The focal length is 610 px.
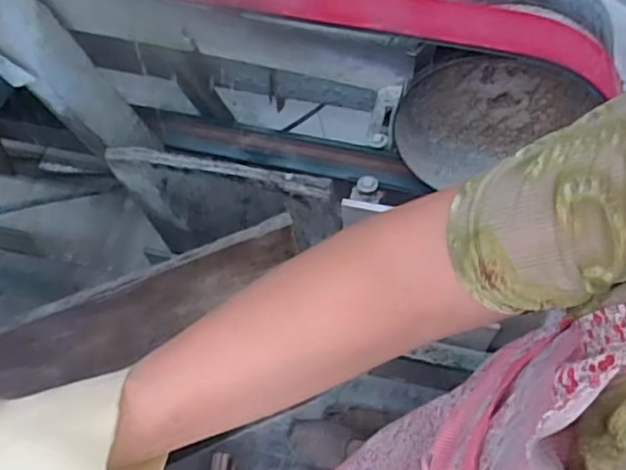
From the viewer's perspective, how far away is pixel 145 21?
708 millimetres

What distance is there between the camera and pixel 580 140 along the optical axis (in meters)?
0.239

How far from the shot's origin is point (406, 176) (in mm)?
907

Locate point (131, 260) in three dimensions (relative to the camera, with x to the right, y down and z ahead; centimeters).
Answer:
(-39.3, 5.5, 135.3)

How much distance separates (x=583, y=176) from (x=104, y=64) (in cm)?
102.1

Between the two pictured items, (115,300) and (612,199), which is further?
(115,300)

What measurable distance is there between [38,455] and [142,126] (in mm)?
625

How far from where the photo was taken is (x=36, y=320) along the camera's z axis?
673mm

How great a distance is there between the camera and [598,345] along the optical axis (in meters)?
0.259

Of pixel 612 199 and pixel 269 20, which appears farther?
pixel 269 20

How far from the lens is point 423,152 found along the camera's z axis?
877 millimetres

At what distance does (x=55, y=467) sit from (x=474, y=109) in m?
0.690

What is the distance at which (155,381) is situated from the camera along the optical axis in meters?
0.304

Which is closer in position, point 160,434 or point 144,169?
point 160,434

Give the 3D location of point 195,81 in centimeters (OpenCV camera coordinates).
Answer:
(-19.2, -25.4, 101.2)

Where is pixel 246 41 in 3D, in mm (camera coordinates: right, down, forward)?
(-73, -215, 678)

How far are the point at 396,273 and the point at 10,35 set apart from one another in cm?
57.6

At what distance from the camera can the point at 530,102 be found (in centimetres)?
78.2

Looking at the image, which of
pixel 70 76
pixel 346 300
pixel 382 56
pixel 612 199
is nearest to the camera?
pixel 612 199

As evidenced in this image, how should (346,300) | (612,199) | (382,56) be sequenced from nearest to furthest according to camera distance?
1. (612,199)
2. (346,300)
3. (382,56)

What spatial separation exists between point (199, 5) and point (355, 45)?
6.94 inches

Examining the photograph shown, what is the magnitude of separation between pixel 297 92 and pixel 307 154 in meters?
0.215

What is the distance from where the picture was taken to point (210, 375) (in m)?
0.305
